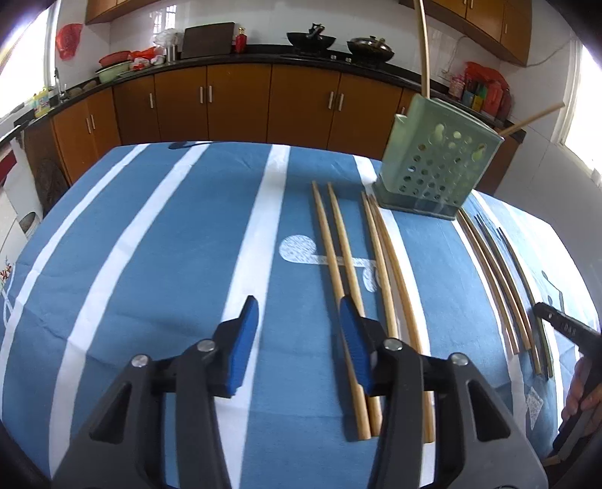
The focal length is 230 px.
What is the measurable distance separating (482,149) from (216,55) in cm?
183.4

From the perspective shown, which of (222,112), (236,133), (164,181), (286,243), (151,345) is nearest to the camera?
(151,345)

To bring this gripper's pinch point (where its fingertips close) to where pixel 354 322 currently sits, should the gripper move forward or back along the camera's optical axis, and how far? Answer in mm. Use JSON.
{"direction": "back", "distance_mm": 37}

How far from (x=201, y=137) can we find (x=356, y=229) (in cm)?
142.9

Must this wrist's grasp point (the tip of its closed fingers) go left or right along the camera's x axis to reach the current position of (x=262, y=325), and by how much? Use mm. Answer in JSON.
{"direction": "left", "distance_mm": 26}

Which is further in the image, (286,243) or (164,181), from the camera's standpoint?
(164,181)

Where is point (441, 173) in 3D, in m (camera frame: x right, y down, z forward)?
(0.166, -0.085, 0.226)

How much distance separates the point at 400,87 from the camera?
1014 mm

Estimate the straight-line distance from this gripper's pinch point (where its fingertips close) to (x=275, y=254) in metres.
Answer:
0.075

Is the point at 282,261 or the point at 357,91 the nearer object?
the point at 282,261

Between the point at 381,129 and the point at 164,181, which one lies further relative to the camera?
the point at 381,129

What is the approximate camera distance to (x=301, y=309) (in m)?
0.165

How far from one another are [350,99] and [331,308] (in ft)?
4.305

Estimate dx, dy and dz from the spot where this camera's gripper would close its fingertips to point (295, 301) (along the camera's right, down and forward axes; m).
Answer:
(-0.004, 0.007, 0.038)

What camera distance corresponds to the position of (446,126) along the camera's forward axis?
0.588 ft

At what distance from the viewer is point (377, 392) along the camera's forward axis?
64 millimetres

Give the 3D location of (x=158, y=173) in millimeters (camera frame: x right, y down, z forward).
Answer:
(-197, -100, 265)

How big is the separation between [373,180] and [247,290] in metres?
0.239

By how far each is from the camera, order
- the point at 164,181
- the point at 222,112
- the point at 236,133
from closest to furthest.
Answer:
the point at 164,181 < the point at 222,112 < the point at 236,133

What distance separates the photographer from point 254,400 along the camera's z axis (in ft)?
0.381

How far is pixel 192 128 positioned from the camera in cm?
122.4

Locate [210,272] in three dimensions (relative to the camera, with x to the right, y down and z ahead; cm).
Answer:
(-7.3, 2.2, 17.6)

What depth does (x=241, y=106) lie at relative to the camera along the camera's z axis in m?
1.146

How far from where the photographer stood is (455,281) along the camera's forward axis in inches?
7.91

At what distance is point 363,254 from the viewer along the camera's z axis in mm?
211

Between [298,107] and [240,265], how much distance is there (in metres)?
1.266

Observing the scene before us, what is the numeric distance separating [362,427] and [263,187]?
9.94 inches
